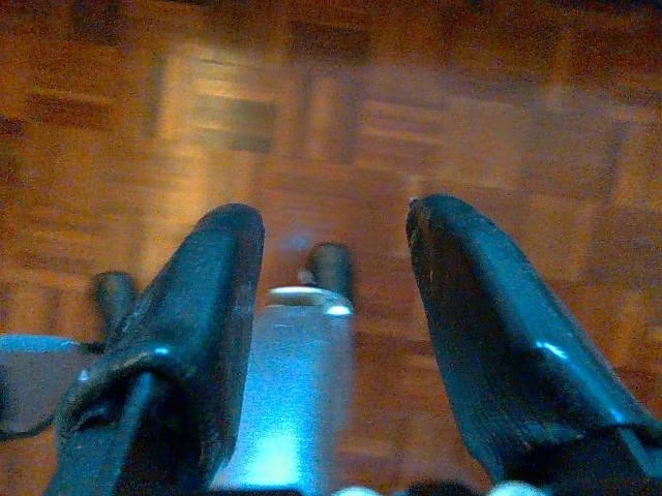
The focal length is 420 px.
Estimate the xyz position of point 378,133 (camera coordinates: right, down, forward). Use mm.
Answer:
(74, -169, 633)

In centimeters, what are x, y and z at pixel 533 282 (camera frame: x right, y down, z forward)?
(3.1, 0.6, 6.2)

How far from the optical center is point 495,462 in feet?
0.21

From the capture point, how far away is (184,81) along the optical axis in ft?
2.07

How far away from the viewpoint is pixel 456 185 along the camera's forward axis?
642 mm

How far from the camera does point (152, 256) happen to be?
65.0 centimetres

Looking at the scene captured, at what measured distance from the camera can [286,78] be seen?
0.63 metres

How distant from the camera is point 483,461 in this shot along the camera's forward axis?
6.6 centimetres

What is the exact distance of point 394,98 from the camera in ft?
2.07

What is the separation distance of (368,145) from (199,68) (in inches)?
11.29

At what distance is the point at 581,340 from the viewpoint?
0.186 feet

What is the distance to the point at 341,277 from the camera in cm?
61.3

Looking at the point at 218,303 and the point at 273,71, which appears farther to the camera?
the point at 273,71

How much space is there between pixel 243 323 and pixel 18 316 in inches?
30.35

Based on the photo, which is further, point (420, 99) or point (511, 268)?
point (420, 99)

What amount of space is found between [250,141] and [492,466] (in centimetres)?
62.1

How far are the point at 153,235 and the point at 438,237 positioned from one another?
64.1 centimetres

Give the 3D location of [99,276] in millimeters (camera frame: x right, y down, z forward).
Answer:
(-359, 52, 636)

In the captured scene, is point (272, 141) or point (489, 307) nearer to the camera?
point (489, 307)

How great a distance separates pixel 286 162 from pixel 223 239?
580mm
